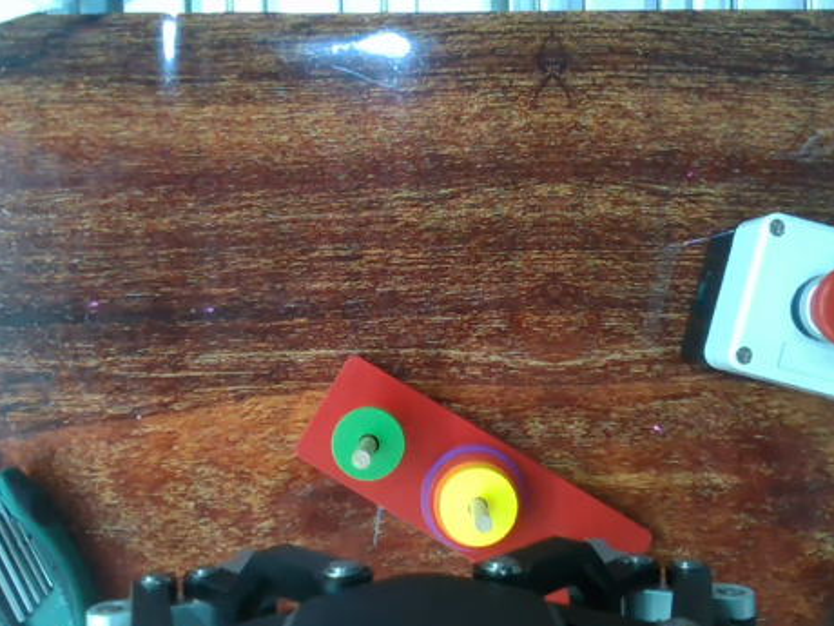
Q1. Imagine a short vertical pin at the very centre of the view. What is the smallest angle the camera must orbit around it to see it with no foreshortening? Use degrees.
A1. 89

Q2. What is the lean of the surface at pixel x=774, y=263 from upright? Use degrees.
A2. 85

